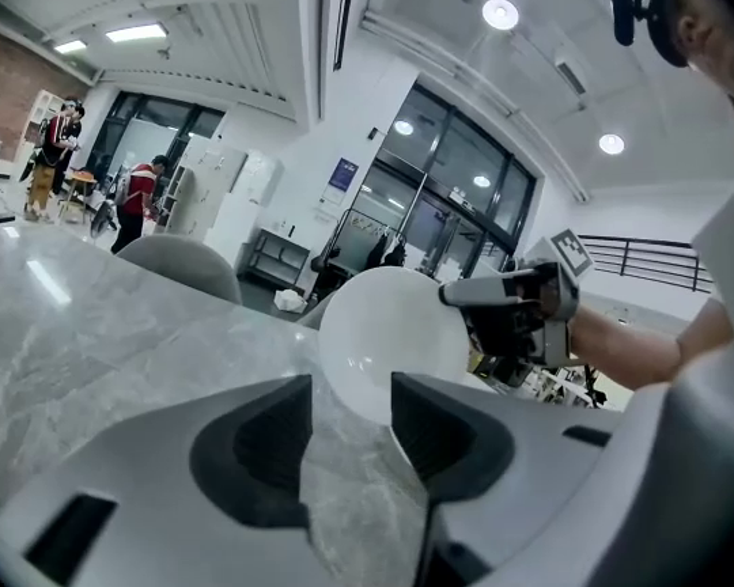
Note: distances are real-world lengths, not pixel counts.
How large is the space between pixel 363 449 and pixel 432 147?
4.282 meters

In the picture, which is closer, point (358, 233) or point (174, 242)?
point (174, 242)

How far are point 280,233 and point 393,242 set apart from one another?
1.639 meters

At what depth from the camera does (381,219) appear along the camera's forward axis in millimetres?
3260

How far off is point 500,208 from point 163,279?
5.066m

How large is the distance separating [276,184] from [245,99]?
156.0 cm

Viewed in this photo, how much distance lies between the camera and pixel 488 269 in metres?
3.963

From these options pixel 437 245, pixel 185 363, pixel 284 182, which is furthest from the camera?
pixel 437 245

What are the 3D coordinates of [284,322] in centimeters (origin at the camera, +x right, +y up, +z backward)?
(-16.0, -5.9, -38.3)

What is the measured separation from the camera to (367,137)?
2673 millimetres

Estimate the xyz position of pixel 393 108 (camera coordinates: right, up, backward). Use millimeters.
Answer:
(490, 3066, -2637)

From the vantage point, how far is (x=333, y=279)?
9.874 ft

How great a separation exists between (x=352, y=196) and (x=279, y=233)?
1.206 metres

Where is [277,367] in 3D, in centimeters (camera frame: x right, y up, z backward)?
(-11.6, -10.0, -25.2)

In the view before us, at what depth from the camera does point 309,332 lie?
15.57 inches

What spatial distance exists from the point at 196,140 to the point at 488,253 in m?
5.410

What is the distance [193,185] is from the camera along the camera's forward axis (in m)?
1.913

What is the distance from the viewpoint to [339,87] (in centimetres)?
233.5

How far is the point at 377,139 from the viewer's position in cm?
271.6

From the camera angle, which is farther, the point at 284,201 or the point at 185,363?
the point at 284,201

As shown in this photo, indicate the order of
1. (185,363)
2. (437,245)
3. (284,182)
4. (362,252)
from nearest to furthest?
(185,363)
(284,182)
(362,252)
(437,245)

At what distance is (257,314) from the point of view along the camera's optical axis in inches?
13.92

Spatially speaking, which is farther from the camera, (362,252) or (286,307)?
(362,252)
